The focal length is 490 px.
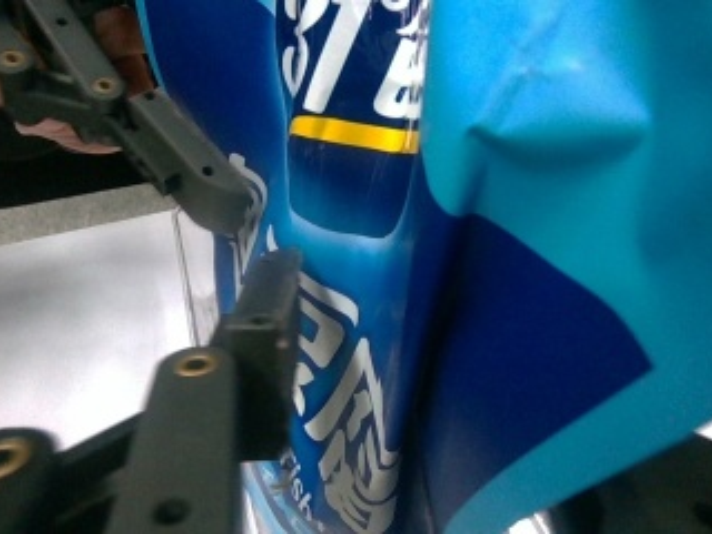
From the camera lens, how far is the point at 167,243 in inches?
14.13

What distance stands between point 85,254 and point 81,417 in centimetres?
14.0

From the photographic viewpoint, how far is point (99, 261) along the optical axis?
346 millimetres

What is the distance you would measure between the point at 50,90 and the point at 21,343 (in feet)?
0.686

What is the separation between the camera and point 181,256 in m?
0.348

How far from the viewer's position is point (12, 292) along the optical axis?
32.3 cm

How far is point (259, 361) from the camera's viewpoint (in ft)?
0.240

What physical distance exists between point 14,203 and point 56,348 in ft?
3.680

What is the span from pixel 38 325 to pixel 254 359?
11.86 inches

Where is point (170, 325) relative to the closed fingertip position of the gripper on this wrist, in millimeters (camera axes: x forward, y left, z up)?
(190, 120, -31)

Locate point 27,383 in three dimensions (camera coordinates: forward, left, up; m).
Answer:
(0.273, 0.195, -0.070)

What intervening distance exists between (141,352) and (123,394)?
30 millimetres

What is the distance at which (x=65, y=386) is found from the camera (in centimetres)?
27.1

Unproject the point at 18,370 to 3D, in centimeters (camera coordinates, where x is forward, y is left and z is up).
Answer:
(27.9, 20.5, -6.3)

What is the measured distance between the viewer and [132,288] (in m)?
0.327

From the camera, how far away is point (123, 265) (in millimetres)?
342

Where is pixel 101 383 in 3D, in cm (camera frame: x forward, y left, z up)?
(27.3, 15.0, -6.9)

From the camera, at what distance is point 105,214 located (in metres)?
1.368

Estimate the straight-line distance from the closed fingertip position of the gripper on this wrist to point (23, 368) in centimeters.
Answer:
26.9

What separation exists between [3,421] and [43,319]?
0.242 ft
